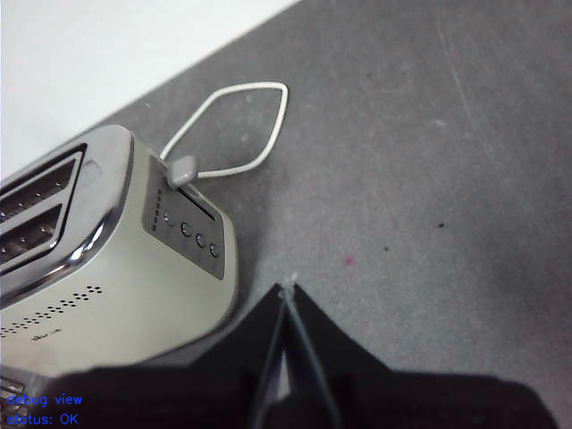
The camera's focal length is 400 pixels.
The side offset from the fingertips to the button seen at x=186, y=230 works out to 9 cm left.
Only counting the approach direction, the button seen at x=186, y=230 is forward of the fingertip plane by 21 cm.
